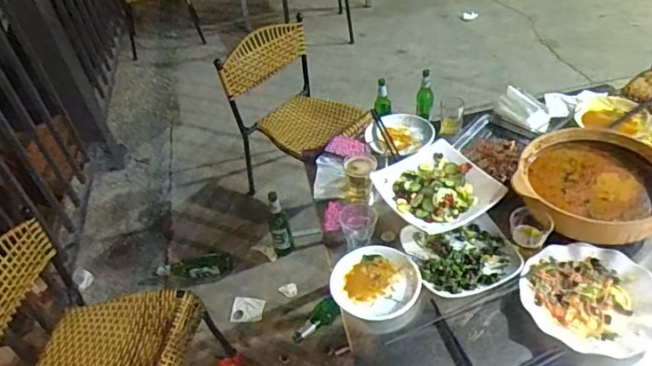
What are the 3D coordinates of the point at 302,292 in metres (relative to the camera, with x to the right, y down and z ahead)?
(-0.073, 0.342, 1.623)

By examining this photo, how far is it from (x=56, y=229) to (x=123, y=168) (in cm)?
33.5

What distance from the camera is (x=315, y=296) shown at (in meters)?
1.600

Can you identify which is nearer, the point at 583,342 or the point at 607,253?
the point at 583,342

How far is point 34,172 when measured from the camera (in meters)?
1.809

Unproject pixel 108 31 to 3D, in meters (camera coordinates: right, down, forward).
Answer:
(-1.055, -0.736, 2.526)

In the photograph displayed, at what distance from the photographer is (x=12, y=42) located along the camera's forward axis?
59.52 inches

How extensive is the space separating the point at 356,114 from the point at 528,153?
2.570 ft

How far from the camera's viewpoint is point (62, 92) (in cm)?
185.2

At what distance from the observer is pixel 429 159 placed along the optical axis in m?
1.120

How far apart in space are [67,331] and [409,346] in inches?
32.69

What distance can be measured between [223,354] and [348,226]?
693mm

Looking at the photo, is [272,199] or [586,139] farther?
[272,199]

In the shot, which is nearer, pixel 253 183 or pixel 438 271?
pixel 438 271

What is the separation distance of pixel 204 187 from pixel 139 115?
0.649 metres

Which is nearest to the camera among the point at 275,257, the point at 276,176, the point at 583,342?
the point at 583,342

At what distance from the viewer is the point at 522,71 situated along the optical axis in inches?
97.78

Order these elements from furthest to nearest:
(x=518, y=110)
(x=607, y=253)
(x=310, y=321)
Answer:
(x=310, y=321), (x=518, y=110), (x=607, y=253)

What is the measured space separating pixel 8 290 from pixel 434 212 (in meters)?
0.899

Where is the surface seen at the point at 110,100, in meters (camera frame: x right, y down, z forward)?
(-0.946, -0.361, 2.284)

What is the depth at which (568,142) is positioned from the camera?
109.0cm

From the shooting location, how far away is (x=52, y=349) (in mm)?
1178

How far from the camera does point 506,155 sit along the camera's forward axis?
1177 millimetres
